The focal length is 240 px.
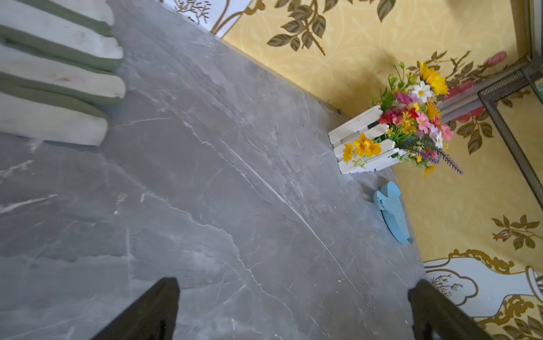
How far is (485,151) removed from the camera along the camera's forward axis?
0.599m

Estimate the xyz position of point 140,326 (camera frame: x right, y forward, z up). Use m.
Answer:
(-0.042, 0.085, -0.047)

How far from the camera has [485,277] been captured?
0.569 m

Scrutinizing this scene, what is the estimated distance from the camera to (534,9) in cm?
37.9

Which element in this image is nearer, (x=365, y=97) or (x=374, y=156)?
(x=374, y=156)

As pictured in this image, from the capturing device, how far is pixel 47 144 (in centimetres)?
20.3

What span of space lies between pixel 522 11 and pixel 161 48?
64.2 cm

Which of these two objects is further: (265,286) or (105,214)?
(265,286)

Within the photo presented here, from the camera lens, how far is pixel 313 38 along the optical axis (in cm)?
42.9

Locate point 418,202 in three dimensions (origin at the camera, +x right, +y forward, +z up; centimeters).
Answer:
(44.6, 70.7, -9.1)

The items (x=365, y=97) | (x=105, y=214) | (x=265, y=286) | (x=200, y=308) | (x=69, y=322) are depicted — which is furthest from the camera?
(x=365, y=97)

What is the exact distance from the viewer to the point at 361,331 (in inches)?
14.57

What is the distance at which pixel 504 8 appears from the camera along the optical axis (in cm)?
40.3

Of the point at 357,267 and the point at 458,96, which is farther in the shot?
the point at 458,96

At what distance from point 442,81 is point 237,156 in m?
0.367

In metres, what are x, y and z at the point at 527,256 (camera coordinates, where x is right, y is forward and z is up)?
(0.584, 0.519, -0.185)

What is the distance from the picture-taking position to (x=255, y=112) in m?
0.380

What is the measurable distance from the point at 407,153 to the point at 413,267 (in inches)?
11.37

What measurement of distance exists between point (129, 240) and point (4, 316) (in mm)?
73

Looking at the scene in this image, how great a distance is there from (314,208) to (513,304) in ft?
1.790

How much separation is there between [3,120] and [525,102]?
35.75 inches

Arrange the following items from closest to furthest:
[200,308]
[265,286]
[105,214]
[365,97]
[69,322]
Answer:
[69,322]
[105,214]
[200,308]
[265,286]
[365,97]

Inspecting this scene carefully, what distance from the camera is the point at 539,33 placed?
425 mm
